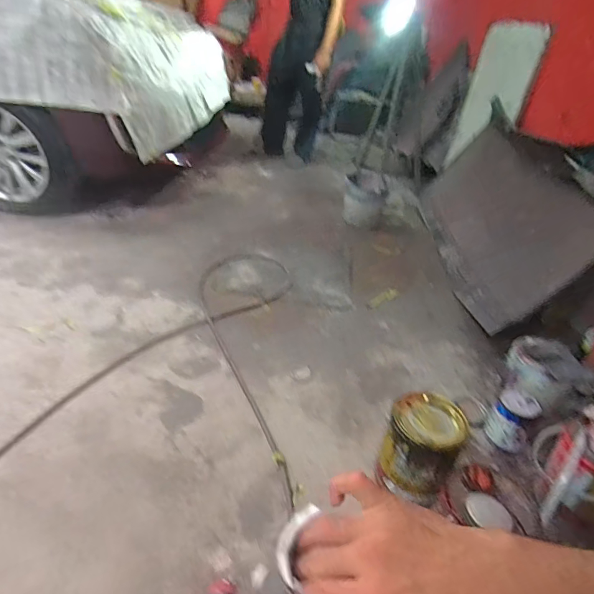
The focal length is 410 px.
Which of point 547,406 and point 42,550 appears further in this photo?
point 547,406

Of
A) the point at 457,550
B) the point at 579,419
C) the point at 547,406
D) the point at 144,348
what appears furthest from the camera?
the point at 144,348

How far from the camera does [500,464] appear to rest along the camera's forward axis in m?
1.034

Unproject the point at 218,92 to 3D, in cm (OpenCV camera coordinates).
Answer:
(-43.6, -113.3, 227.7)

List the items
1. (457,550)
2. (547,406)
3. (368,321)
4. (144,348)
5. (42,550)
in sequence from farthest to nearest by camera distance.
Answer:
(368,321)
(144,348)
(547,406)
(42,550)
(457,550)

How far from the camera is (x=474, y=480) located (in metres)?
0.764

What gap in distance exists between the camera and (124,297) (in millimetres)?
1506

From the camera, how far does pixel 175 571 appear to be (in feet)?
2.551

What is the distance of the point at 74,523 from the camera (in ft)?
2.711

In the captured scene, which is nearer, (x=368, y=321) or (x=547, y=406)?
(x=547, y=406)

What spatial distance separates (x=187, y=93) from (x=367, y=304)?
1399mm

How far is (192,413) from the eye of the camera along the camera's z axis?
1081 mm

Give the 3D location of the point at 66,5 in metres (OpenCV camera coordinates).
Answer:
(-0.886, -1.124, 1.584)

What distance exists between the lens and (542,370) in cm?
107.5

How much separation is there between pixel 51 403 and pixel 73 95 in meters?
1.323

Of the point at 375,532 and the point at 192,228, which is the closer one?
the point at 375,532

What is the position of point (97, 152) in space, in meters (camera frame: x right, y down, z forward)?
(-0.918, -0.663, 1.891)

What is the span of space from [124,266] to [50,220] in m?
0.585

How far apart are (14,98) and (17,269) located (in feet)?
2.445

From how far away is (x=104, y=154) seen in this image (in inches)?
74.93

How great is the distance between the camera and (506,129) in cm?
209.1

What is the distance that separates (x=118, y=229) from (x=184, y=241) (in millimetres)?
311

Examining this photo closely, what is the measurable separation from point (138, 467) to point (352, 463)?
49.9cm
